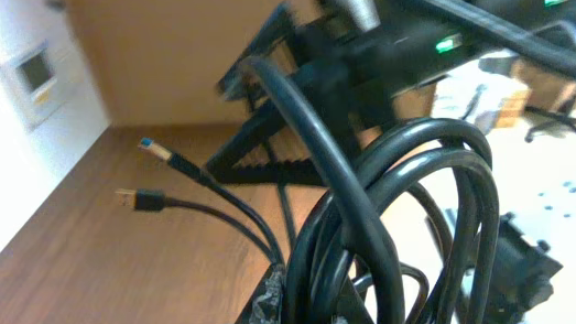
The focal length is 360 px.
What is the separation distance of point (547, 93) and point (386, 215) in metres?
2.266

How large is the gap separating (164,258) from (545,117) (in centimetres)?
261.2

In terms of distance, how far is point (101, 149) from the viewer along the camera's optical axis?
35.04 inches

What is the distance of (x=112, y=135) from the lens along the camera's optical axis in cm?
94.1

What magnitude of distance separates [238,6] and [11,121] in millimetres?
485

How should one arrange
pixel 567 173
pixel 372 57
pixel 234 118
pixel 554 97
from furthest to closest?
pixel 554 97, pixel 234 118, pixel 567 173, pixel 372 57

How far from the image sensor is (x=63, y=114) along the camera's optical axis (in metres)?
0.801

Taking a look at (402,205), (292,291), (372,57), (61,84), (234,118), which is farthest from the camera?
(234,118)

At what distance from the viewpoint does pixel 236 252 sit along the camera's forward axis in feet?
1.974

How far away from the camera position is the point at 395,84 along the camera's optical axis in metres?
0.175

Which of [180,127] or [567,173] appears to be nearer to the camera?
[567,173]

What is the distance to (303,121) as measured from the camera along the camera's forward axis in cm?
8.4

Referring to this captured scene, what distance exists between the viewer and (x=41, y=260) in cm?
61.9

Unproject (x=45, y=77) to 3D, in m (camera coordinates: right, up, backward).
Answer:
(-0.479, 0.167, -0.738)

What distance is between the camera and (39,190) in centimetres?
72.8

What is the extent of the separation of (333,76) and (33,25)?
2.647ft

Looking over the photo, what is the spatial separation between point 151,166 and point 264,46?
25.28 inches

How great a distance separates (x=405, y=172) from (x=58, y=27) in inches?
36.33

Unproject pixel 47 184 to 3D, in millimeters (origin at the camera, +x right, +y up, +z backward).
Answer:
(-482, -45, -751)

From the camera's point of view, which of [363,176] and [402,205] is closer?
[363,176]

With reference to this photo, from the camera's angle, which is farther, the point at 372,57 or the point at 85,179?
the point at 85,179

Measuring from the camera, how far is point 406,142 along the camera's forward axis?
0.091 m

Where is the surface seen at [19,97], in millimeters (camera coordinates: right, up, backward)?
(-485, 117, -676)
